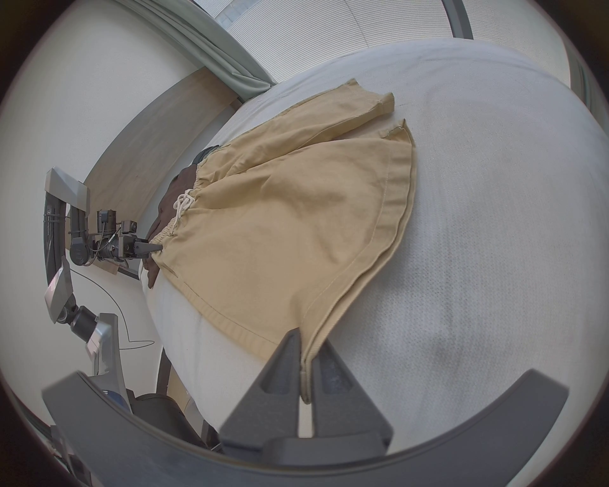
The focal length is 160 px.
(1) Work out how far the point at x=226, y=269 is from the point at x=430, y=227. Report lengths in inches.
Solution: about 7.8 inches
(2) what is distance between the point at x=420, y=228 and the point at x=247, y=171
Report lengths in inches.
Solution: about 9.2 inches
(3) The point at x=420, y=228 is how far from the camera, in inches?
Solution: about 3.9 inches
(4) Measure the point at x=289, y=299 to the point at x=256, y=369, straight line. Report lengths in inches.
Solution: about 2.7 inches
